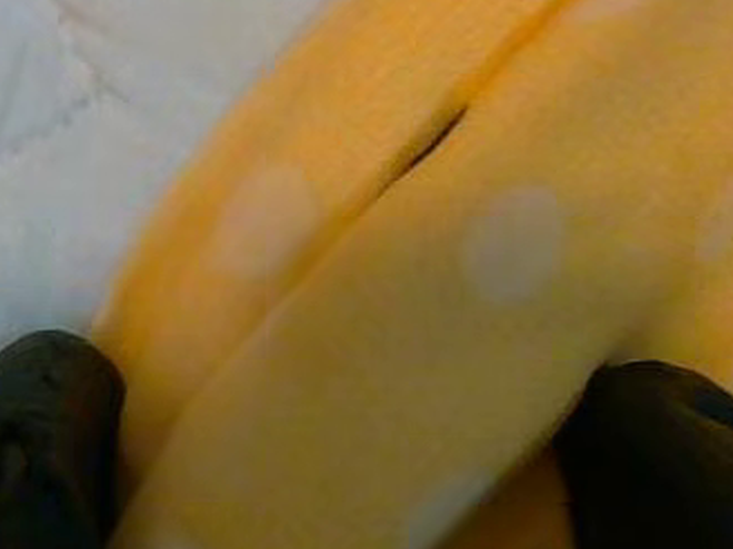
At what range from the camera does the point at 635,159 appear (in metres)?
0.085

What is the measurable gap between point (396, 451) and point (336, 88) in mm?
34

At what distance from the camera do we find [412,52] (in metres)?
0.086

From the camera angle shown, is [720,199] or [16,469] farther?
[720,199]

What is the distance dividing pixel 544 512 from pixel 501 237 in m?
0.028

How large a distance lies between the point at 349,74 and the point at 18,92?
0.033 m

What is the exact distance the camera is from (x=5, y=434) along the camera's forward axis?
7.1cm

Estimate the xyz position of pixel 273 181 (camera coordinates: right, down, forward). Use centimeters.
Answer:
(-0.9, -0.9, 8.6)

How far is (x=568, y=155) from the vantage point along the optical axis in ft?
0.270

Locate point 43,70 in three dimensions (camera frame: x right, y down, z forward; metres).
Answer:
(-0.033, -0.021, 0.089)

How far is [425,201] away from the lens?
0.263 ft

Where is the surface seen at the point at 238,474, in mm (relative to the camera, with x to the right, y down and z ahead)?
(-11, 18, 78)

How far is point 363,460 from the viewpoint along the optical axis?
0.079 meters

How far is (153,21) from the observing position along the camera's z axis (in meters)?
0.090

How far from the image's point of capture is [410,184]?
81 millimetres

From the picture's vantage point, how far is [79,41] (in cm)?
8.9

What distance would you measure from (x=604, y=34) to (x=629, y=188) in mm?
14

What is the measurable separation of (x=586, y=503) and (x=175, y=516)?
3.7 cm
